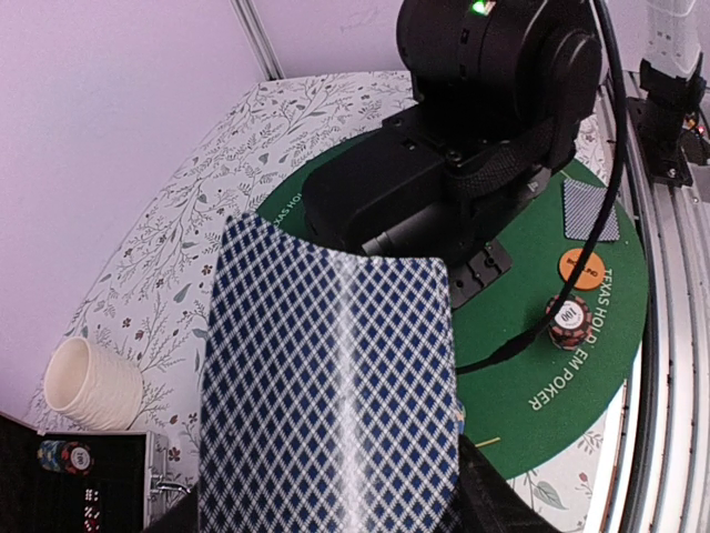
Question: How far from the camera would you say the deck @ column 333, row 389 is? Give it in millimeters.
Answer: approximately 74 millimeters

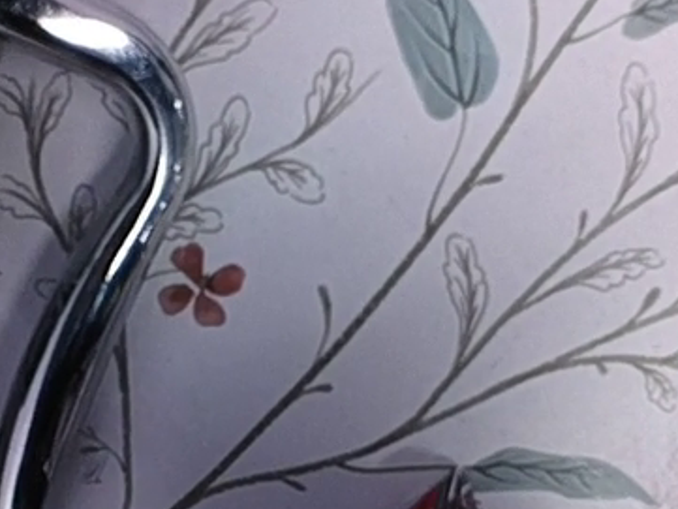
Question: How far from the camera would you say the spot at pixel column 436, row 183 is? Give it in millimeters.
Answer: approximately 89 millimeters

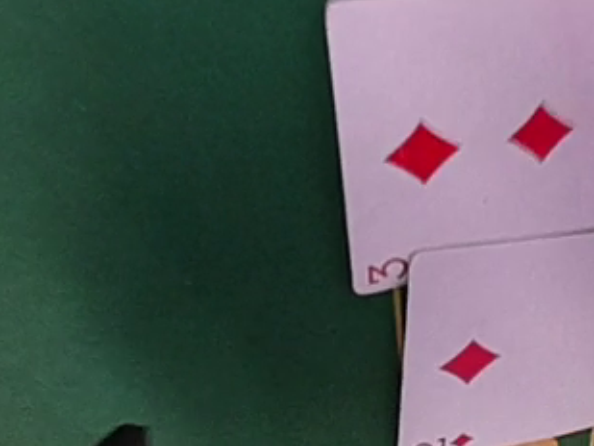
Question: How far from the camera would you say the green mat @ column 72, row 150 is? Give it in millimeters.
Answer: approximately 116 millimeters

